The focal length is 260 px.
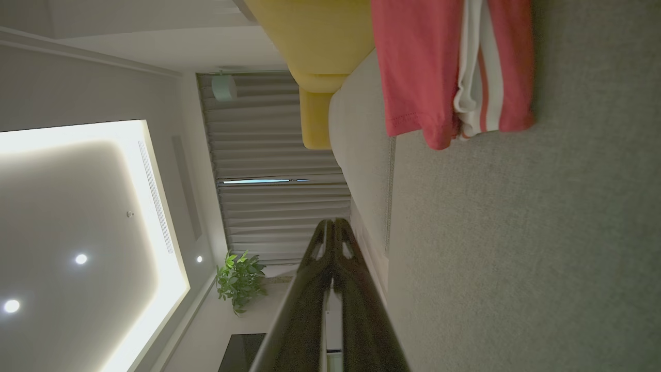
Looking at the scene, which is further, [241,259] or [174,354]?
[241,259]

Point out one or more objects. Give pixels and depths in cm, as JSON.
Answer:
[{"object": "cushion", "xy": [516, 232], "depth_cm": 14.5}, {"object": "garment", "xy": [428, 67], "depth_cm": 17.5}, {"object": "plant", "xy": [238, 279], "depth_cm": 335.1}]

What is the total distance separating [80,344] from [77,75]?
2.17 metres

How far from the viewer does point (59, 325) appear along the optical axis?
181.8 centimetres

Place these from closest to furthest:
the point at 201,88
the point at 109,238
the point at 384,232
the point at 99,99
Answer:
the point at 384,232 → the point at 99,99 → the point at 109,238 → the point at 201,88

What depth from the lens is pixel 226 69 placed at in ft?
10.14

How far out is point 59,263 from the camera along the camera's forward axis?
1854 mm

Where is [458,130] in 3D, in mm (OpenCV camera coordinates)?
(92, -55, 183)

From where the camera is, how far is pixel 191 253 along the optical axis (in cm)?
357.4

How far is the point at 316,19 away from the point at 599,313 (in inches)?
25.64

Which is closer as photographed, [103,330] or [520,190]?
[520,190]

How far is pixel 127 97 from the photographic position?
7.926 ft

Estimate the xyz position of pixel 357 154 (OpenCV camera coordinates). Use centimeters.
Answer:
(8.3, -16.1, 79.4)

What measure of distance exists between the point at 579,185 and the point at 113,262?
3.23 metres

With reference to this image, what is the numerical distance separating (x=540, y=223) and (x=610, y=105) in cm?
6.0

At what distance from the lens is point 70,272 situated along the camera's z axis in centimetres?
194.5

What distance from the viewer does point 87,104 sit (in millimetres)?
1984

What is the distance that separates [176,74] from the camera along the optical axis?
3132 mm
